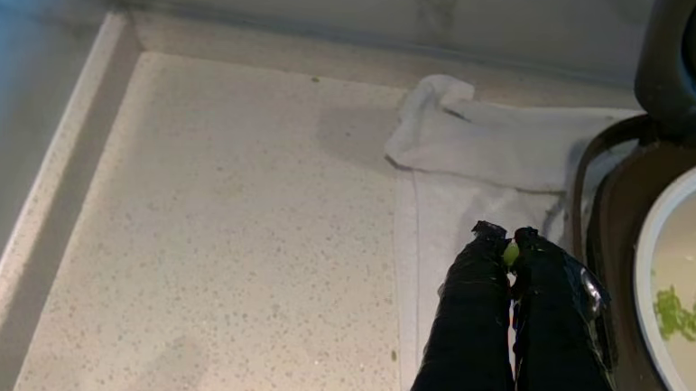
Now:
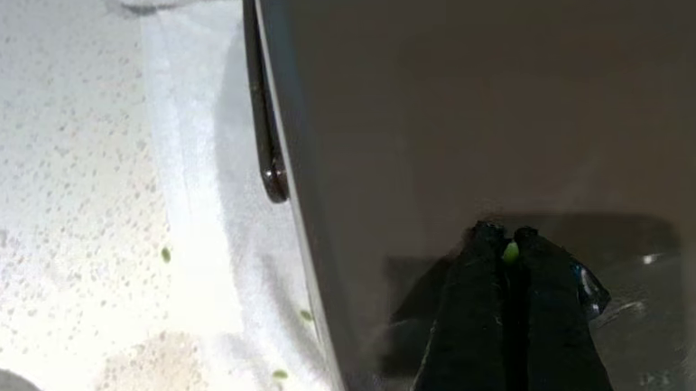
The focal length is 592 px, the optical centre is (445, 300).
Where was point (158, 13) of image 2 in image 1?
[414, 172]
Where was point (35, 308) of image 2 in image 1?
[291, 371]
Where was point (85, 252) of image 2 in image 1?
[334, 337]
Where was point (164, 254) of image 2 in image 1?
[392, 354]
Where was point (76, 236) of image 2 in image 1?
[329, 323]
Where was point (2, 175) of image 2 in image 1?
[281, 262]
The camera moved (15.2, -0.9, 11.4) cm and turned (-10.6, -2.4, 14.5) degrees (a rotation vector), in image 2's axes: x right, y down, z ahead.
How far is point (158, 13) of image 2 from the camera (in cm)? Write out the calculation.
Match in image 1: (414, 172)
Lens distortion: small
With the camera's turn undone = (414, 172) rotated by (10.6, 2.4, -14.5) degrees = (390, 63)
Disparity in x = 390 - 158 = 232 px
Pixels from centre = 390 - 445 = -55 px
Depth = (focal length · move right - pixels from centre · move ahead) / disparity = (592 · 15.2 - (-55) · 11.4) / 232 = (8998.4 - (-627)) / 232 = 9625.4 / 232 = 41.5 cm
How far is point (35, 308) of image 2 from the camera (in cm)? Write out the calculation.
Match in image 1: (291, 371)
Lens distortion: small
With the camera's turn undone = (291, 371) rotated by (10.6, 2.4, -14.5) degrees = (327, 295)
Disparity in x = 327 - 35 = 292 px
Pixels from centre = 327 - 445 = -118 px
Depth = (focal length · move right - pixels from centre · move ahead) / disparity = (592 · 15.2 - (-118) · 11.4) / 292 = (8998.4 - (-1345.2)) / 292 = 10343.6 / 292 = 35.4 cm
